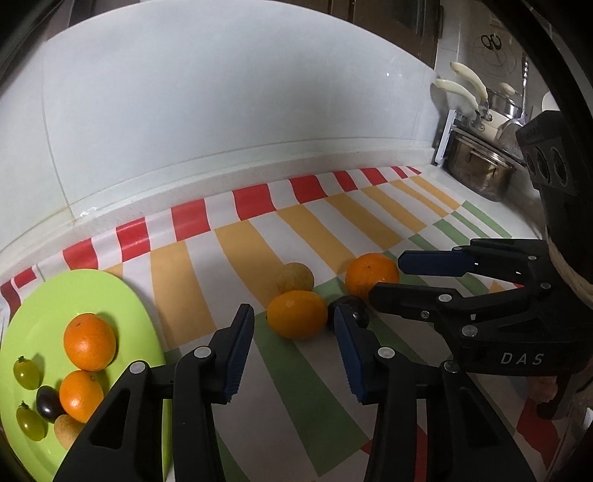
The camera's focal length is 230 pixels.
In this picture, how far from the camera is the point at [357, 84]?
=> roughly 25.2 centimeters
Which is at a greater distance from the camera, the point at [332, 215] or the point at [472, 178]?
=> the point at [472, 178]
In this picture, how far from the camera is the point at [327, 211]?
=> roughly 25.8 centimeters
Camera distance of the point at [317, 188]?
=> roughly 28.7 centimeters
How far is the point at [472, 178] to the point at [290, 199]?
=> roughly 45.7 centimeters
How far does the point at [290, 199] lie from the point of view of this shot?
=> roughly 26.8 centimeters
